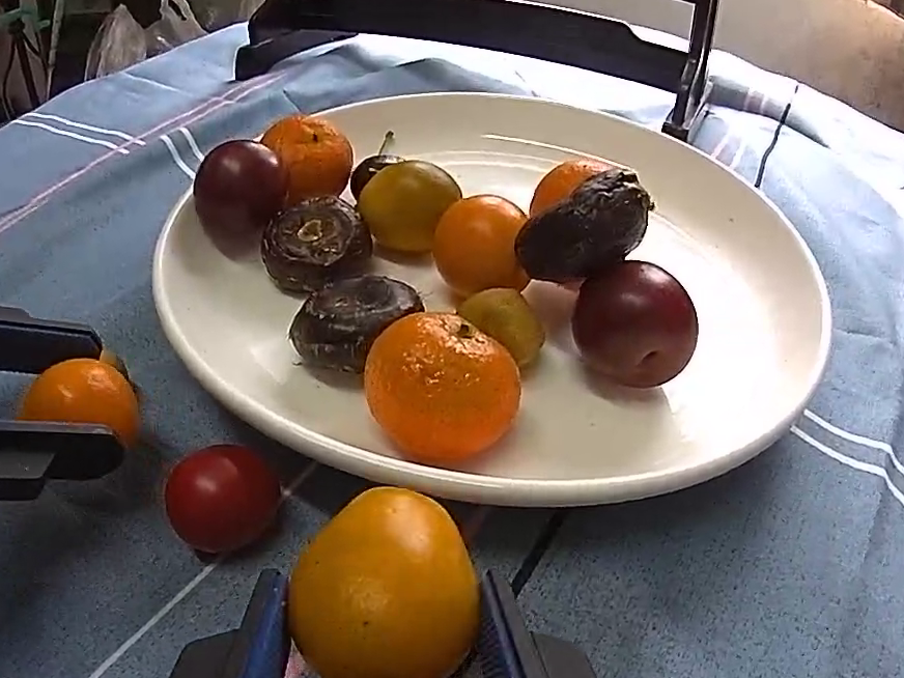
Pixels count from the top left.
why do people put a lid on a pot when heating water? The lid traps heat and steam, so the water boils faster and uses less energy.
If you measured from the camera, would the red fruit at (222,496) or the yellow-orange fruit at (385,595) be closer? Going with the yellow-orange fruit.
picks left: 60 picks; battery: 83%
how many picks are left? 60 picks
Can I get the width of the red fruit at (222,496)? I'd say 32 mm.
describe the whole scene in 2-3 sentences A table covered in a blue cloth has a big white plate with orange, dark red, greenish-yellow and dark brown produce on it. In front of the plate, a gripper holds a yellow-orange fruit, with a small red fruit lying nearby on the cloth. Another black gripper reaches in from the left around an orange fruit, and a black frame-like object stands behind the plate.
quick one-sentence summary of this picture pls A gripper holds a yellow-orange fruit in front of a white plate of assorted fruit on a table with a blue cloth.
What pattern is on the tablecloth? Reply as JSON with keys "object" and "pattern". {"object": "tablecloth", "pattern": "stripes"}
